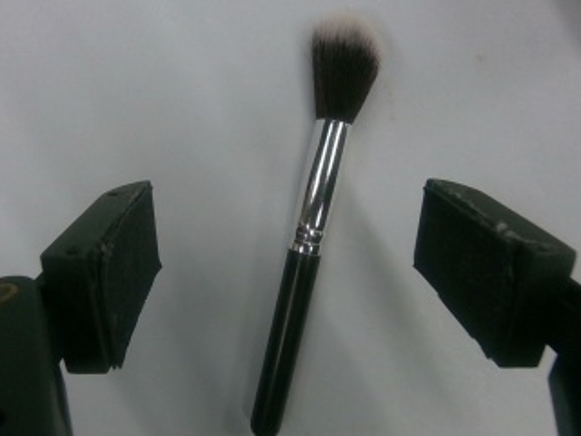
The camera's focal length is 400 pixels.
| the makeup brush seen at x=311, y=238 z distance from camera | 5in |
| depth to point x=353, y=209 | 6in |
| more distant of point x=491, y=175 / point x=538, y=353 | Point x=491, y=175 |
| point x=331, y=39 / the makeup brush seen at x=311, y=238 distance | 3in |
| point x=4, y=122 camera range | 6in |
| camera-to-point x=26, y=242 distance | 6in |
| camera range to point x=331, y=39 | 5in |
